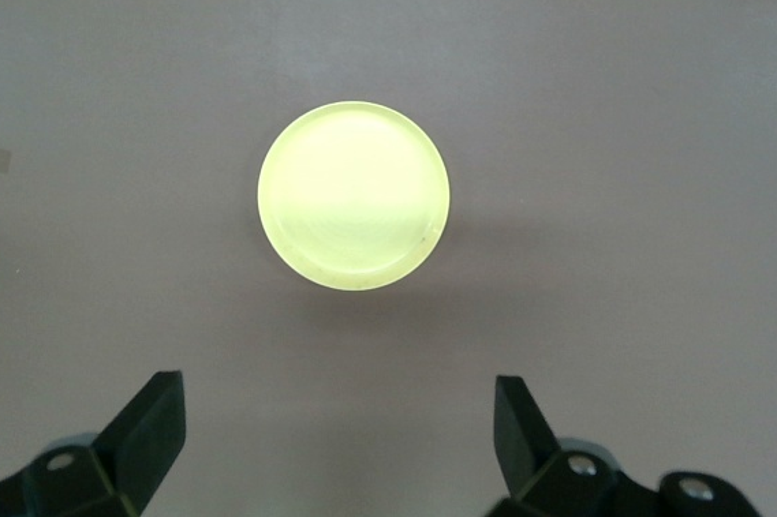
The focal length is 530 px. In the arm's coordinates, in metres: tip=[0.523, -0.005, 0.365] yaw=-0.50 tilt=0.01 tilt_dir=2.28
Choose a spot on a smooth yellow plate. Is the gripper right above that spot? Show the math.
Smooth yellow plate: pixel (352, 188)
Spot straight below the gripper: (366, 212)
Gap right in the picture ≈ -0.013 m
Gap up in the picture ≈ 0.024 m
Picture right, in the arm's axes = (cos(yaw), sin(yaw)) = (cos(-0.50), sin(-0.50)) = (0.878, -0.479)
Picture up, in the arm's axes = (-sin(yaw), cos(yaw)) = (0.479, 0.878)
Move = gap right * picture right + gap up * picture up = -0.013 * (0.878, -0.479) + 0.024 * (0.479, 0.878) = (0.000, 0.027) m
New position = tip + move = (0.523, -0.005) + (0.000, 0.027) = (0.523, 0.022) m
Length of the move = sqrt(0.000^2 + 0.027^2) = 0.027 m
Lined up (within 0.02 m)? 0.027 >= 0.02, so no
